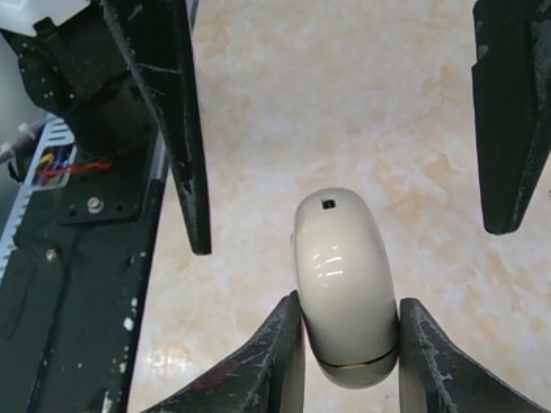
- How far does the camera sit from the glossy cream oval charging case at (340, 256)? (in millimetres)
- About 125 mm
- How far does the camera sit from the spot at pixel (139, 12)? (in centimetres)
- About 12.2 cm
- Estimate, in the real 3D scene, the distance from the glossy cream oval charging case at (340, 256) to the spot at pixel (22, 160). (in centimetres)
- About 52.6 cm
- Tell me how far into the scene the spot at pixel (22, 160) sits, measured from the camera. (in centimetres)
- About 58.6 cm
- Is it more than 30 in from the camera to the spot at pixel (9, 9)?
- No
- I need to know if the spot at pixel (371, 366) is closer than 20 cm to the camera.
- Yes
